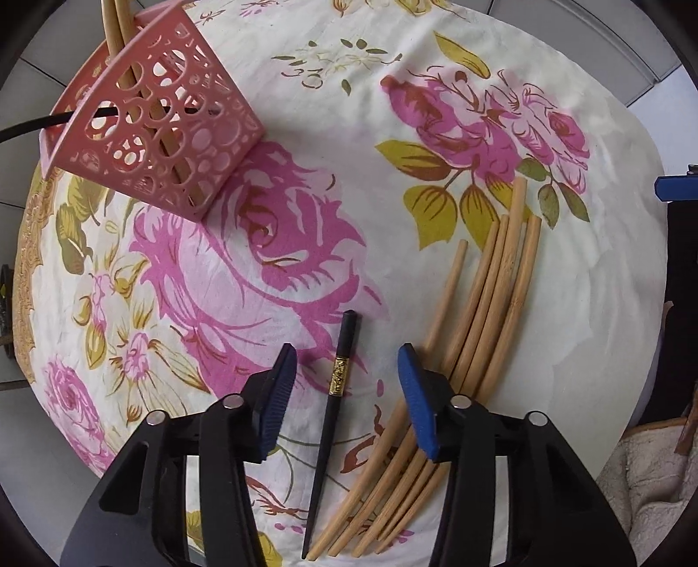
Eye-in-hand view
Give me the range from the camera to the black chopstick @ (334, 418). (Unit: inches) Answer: 4.8 in.
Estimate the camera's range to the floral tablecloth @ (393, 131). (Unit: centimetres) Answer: 12.7 cm.
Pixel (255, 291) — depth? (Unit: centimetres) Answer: 12.8 cm.
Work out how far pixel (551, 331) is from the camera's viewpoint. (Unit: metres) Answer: 0.112 m.
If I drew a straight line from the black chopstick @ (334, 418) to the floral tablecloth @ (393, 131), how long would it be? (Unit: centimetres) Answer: 15.2 cm.
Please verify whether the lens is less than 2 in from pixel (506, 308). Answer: No.
